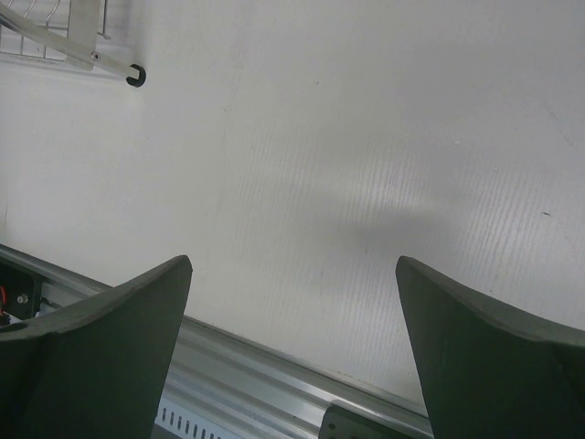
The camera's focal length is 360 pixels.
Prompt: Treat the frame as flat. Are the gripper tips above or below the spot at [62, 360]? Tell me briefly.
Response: The gripper tips appear above the spot at [62, 360] in the frame.

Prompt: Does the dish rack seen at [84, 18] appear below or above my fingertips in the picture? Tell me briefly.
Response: In the picture, the dish rack seen at [84, 18] is above the fingertips.

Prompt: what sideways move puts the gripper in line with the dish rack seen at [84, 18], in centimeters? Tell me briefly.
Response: Maybe 19.6 cm to the left.

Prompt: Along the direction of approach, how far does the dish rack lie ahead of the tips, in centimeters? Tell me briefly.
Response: 27.9 cm or so.

